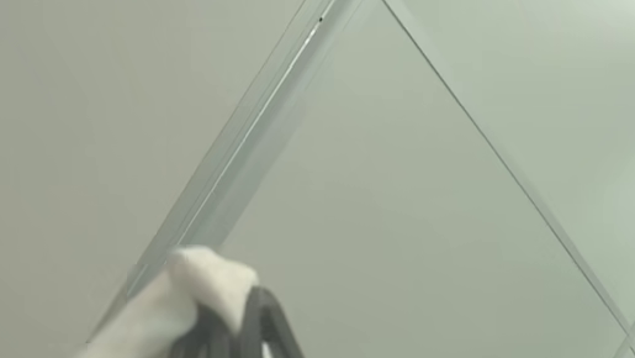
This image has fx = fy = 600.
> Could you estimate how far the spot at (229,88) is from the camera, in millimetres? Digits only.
562
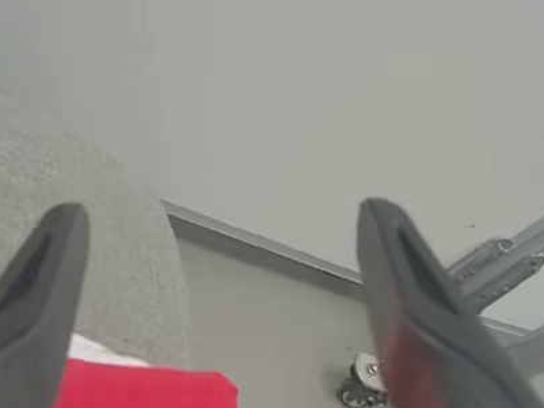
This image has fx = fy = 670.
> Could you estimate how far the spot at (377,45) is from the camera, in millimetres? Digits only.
612
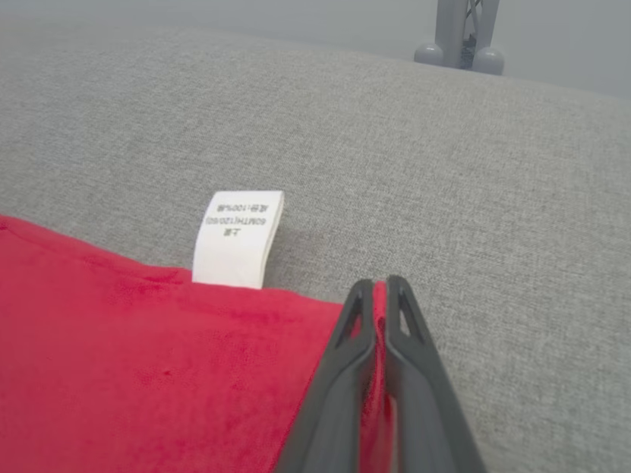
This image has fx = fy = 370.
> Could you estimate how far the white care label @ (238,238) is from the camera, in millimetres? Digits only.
121
